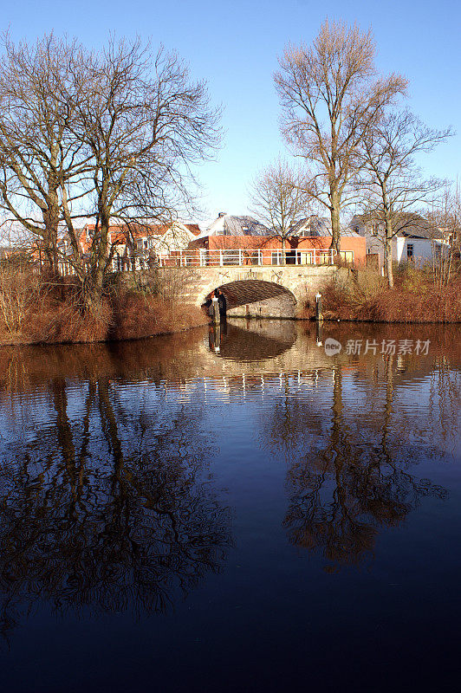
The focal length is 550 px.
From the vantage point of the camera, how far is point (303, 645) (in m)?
4.32

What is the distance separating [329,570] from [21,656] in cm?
277

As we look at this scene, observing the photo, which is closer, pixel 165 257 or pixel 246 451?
pixel 246 451

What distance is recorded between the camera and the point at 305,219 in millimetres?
53281

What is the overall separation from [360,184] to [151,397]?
27.4m

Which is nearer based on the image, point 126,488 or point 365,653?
point 365,653

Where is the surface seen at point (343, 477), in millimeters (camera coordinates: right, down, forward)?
(1504, 1747, 7371)

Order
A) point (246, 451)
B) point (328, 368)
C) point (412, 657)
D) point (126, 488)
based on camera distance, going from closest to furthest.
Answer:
1. point (412, 657)
2. point (126, 488)
3. point (246, 451)
4. point (328, 368)

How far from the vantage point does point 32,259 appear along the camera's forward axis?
25.2 m

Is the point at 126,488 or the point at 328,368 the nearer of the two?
the point at 126,488

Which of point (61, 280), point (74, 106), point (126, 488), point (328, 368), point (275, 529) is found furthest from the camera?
point (61, 280)

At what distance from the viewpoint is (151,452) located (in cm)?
873

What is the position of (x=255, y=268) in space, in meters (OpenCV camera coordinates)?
(1.63, -5.12, 36.59)

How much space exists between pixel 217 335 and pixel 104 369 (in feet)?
43.4

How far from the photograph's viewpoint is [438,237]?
129 ft

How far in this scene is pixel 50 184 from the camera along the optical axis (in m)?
24.3

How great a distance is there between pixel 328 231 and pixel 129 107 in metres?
36.8

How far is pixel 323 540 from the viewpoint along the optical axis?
19.0 feet

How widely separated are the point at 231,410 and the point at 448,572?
21.7ft

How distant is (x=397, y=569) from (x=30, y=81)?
23080 millimetres

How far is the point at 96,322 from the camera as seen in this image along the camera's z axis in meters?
25.1

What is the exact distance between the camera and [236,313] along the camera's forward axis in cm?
4828

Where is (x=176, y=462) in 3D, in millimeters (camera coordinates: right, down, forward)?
(-807, 1724, 8258)
